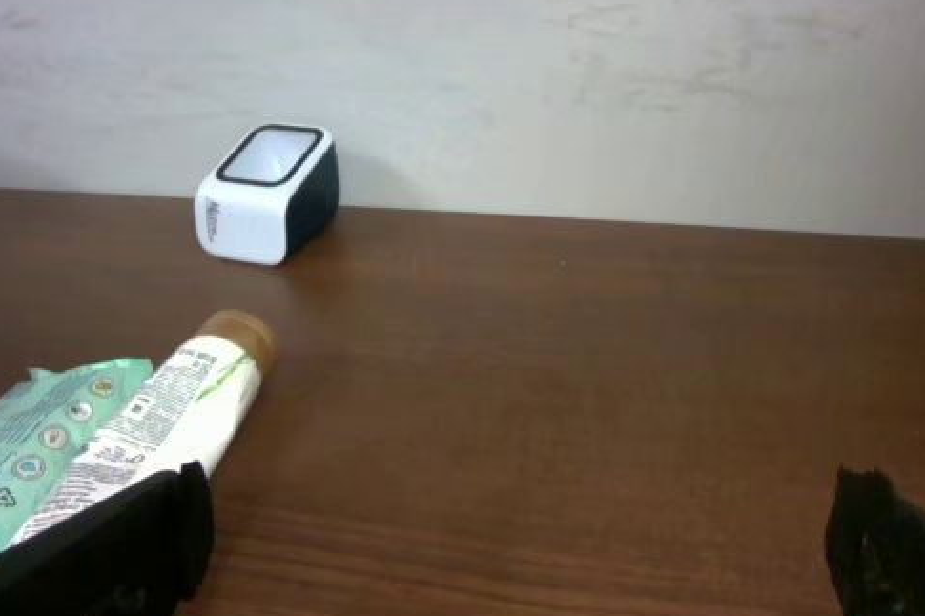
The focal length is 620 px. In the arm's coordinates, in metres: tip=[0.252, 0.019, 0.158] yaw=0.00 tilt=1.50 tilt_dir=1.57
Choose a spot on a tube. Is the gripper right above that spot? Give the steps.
Tube: at (170, 430)
Where the gripper would land: below the picture
Gap right in the picture ~ -0.162 m
Gap up in the picture ~ 0.162 m
Picture right, in the arm's axes = (cos(yaw), sin(yaw)) = (cos(0.00), sin(0.00)) = (1.000, 0.000)
Picture up, in the arm's axes = (-sin(yaw), cos(yaw)) = (0.000, 1.000)
Move = gap right * picture right + gap up * picture up = -0.162 * (1.000, 0.000) + 0.162 * (0.000, 1.000) = (-0.162, 0.162) m
Goal = tip + move = (0.252, 0.019) + (-0.162, 0.162) = (0.090, 0.181) m
Distance to move = sqrt((-0.162)**2 + 0.162**2) = 0.229 m
Lined up (within 0.02 m)? 0.229 >= 0.02, so no
